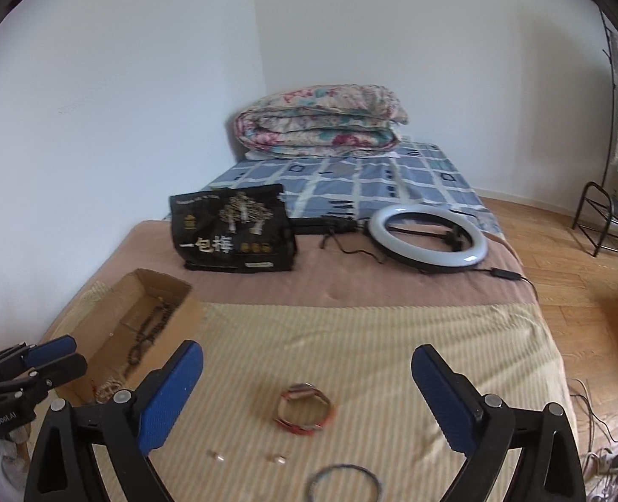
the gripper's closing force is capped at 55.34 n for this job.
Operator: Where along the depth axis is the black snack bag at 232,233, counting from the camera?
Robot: About 45.1 cm from the camera.
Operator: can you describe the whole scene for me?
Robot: a bed or mattress is covered with a striped yellowish cloth, a pinkish-brown cloth and a blue patterned sheet, with a folded floral quilt at the far end. on it are an open cardboard box, a black bag with chinese characters, a ring light and a few small loops and bits. black and blue gripper parts show at the bottom, and there's wooden floor on the right.
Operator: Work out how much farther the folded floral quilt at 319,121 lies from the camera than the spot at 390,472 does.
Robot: About 84.0 cm further away.
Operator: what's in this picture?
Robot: a bedroom with a bed that has a folded quilt, a black bag, a ring light, a cardboard box and some small loops on it, seen past dark gripper fingers with blue pads.
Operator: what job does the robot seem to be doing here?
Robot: probably picking up small items off the bed
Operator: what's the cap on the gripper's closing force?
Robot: the closing force is capped at 55.34 n.
